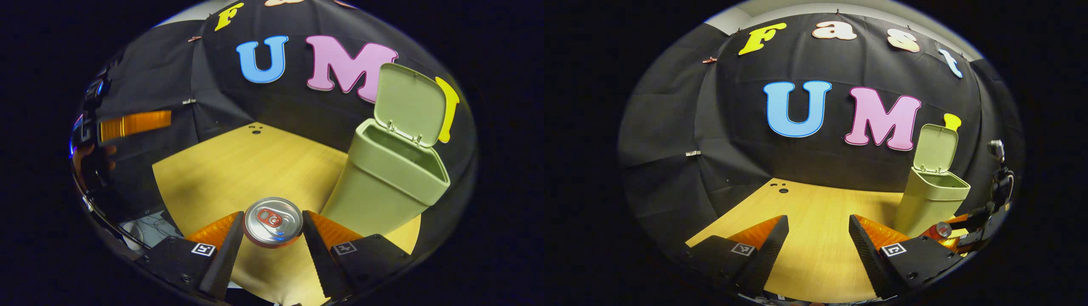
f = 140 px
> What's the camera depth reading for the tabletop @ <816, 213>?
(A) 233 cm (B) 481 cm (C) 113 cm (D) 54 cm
D
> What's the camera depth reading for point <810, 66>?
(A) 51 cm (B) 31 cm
A
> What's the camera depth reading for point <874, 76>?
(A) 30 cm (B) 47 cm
B
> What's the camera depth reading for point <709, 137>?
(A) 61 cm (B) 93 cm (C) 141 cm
A
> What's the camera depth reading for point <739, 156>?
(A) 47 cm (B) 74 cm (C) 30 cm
B
